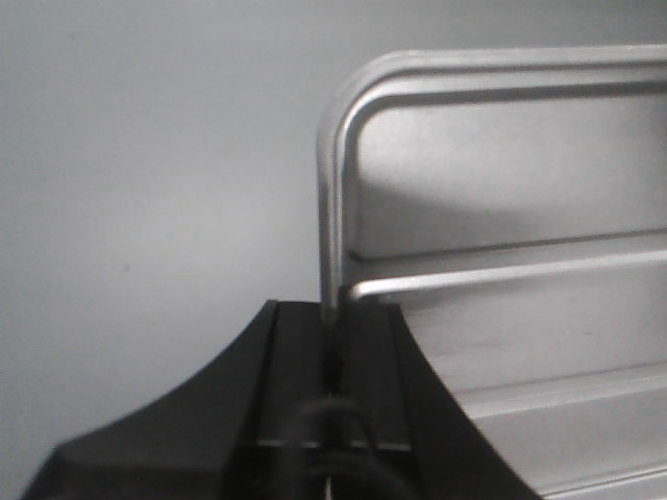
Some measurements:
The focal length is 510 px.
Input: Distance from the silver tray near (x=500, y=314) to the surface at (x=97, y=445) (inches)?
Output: 4.9 in
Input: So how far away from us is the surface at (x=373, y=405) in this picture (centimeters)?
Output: 8.2 cm
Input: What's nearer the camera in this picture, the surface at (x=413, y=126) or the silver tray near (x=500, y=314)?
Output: the surface at (x=413, y=126)
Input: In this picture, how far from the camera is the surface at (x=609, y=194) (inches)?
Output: 5.9 in
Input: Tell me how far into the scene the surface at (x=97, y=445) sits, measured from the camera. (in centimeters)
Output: 6.2 cm
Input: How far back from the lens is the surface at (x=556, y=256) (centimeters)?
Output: 14.7 cm
